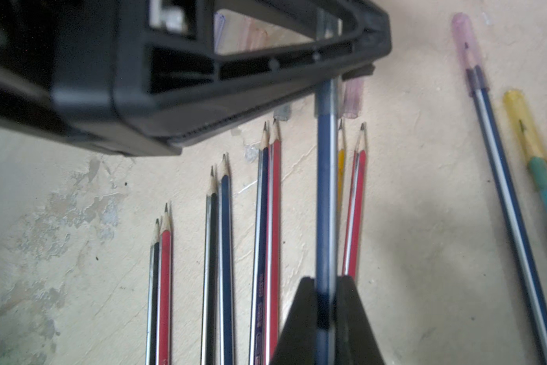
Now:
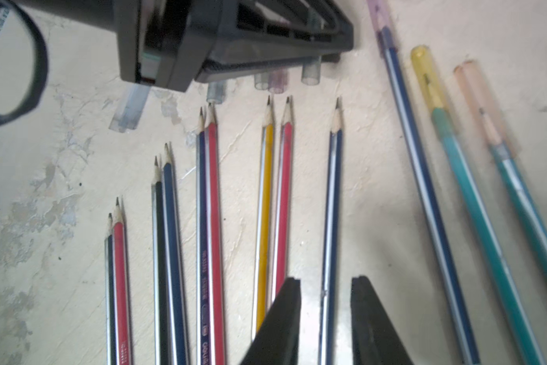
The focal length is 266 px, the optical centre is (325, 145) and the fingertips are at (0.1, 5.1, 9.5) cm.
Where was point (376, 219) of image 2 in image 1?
[458, 266]
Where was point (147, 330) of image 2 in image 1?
[190, 350]
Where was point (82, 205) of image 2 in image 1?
[125, 206]
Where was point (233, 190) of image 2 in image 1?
[295, 212]
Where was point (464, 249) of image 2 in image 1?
out of view
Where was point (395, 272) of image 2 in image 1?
[479, 327]
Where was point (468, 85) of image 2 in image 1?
out of view
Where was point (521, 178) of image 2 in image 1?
out of view
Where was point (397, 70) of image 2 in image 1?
[489, 112]
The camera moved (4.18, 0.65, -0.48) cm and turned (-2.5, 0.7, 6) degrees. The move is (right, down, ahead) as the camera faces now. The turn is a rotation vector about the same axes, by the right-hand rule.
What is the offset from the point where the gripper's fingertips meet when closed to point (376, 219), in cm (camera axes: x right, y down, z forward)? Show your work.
Match in image 1: (458, 266)
Lens distortion: small
Corrected for the turn = (458, 266) rotated by (2.5, -0.7, -6) degrees = (463, 238)
Parallax in x = 463 - 376 = 87 px
Pixels from centre = 463 - 325 = 138 px
Depth = (focal length * move right - pixels from centre * move ahead) / parallax = (266 * 4.18 - 138 * (-0.48)) / 87 = (1111.88 - (-66.24)) / 87 = 1178.12 / 87 = 13.5 cm
Right of the camera ~ 2.6 cm
Down from the camera ~ 3.5 cm
Offset = (right, down, depth) - fingertips = (2.6, 3.5, 13.5) - (0.1, 5.1, 9.5) = (2.5, -1.6, 4.0) cm
Is that point where the fingertips would close? no
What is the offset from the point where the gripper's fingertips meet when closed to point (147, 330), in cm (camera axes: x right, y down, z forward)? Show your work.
Match in image 1: (190, 350)
Lens distortion: small
Corrected for the turn = (190, 350) rotated by (2.5, -0.7, -6) degrees = (211, 346)
Parallax in x = 211 - 147 = 64 px
Pixels from centre = 211 - 325 = -114 px
Depth = (focal length * move right - pixels from centre * move ahead) / parallax = (266 * 4.18 - (-114) * (-0.48)) / 64 = (1111.88 - 54.72) / 64 = 1057.16 / 64 = 16.5 cm
Right of the camera ~ -11.1 cm
Down from the camera ~ 10.7 cm
Offset = (right, down, depth) - fingertips = (-11.1, 10.7, 16.5) - (0.1, 5.1, 9.5) = (-11.2, 5.6, 7.0) cm
Is that point where the fingertips would close? no
